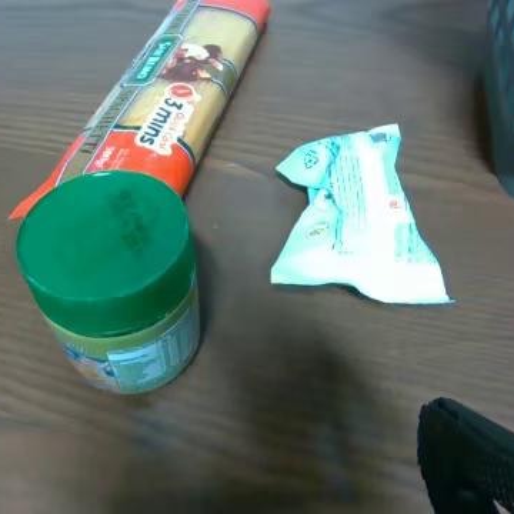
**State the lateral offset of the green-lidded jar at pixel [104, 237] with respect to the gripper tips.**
left: 0.031 meters

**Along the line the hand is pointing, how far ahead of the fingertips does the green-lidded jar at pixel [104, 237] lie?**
0.086 meters

